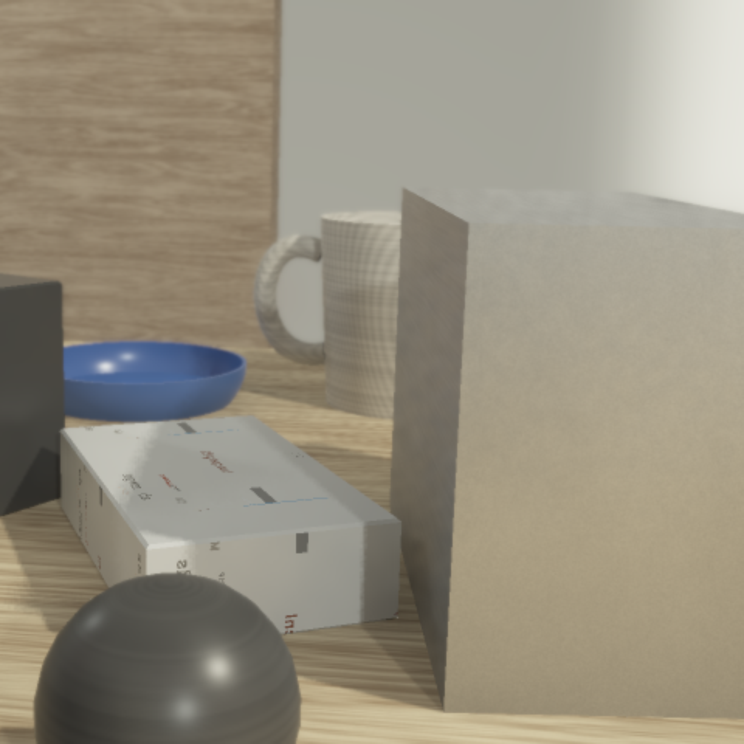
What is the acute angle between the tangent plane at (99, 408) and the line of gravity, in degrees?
26°

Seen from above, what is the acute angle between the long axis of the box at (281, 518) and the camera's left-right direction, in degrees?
65°

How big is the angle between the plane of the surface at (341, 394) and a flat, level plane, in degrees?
86°

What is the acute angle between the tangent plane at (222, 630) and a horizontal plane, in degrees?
36°

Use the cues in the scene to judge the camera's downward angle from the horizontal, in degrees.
12°

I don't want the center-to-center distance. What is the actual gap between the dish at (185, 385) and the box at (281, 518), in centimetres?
9 cm

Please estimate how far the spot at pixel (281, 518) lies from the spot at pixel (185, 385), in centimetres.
19 cm

